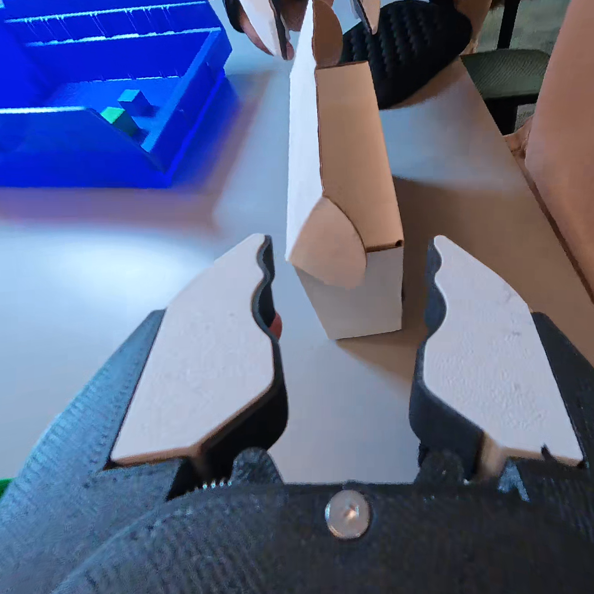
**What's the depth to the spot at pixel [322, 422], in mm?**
241 mm.

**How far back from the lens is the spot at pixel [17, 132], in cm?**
34 cm.

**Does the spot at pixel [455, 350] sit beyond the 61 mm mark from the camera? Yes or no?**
Yes.

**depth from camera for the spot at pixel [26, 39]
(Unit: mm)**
486 mm.

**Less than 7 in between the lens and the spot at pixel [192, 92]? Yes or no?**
No.

